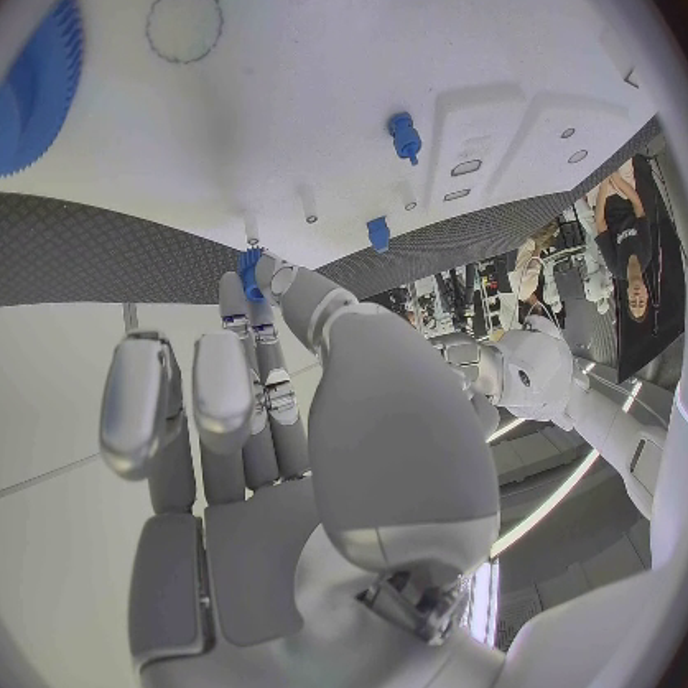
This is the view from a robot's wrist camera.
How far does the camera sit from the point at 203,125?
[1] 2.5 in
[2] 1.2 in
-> [1] 2.5 in
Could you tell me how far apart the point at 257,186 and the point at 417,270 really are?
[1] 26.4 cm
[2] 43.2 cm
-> [2] 43.2 cm
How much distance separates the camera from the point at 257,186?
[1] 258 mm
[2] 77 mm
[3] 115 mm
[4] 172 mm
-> [3] 115 mm
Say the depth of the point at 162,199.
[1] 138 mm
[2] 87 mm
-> [2] 87 mm
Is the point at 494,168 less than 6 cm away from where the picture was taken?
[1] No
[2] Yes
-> [1] No
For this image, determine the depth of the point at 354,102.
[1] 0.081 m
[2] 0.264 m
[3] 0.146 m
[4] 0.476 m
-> [1] 0.081 m
